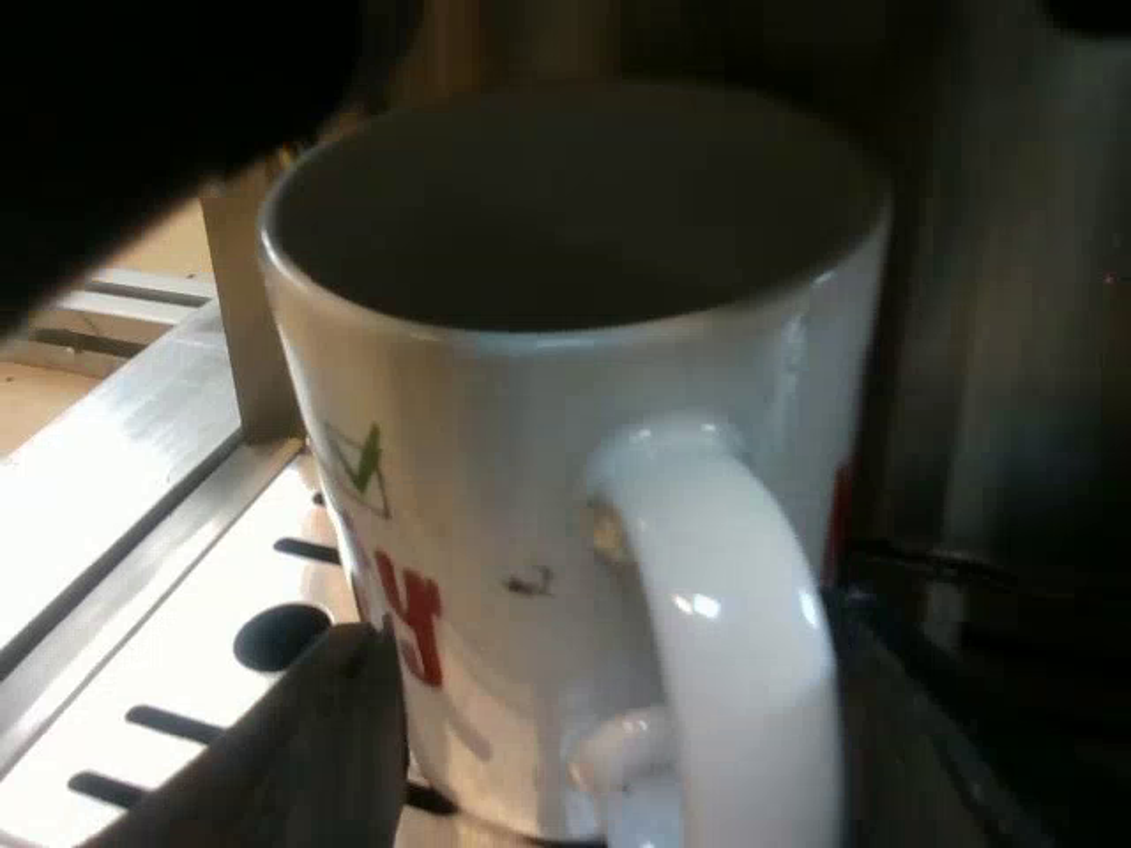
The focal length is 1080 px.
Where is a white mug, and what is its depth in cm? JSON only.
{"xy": [575, 310], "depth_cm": 19.7}
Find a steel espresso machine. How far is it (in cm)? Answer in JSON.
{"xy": [179, 707], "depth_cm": 20.7}
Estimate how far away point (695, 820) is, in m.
0.098
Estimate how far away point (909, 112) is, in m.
0.171
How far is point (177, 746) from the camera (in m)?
0.199
